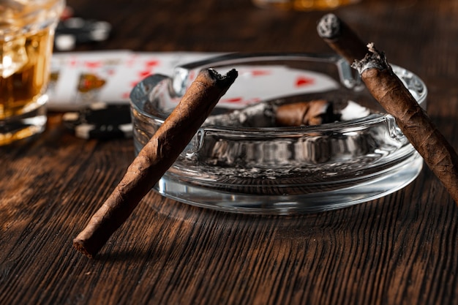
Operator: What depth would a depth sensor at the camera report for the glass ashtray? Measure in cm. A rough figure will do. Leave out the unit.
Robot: 40
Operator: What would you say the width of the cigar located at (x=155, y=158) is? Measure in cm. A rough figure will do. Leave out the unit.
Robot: 1
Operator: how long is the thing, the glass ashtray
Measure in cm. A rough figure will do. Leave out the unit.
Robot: 10
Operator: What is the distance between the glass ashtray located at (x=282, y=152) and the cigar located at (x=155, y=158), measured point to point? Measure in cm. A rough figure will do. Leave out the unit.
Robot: 5
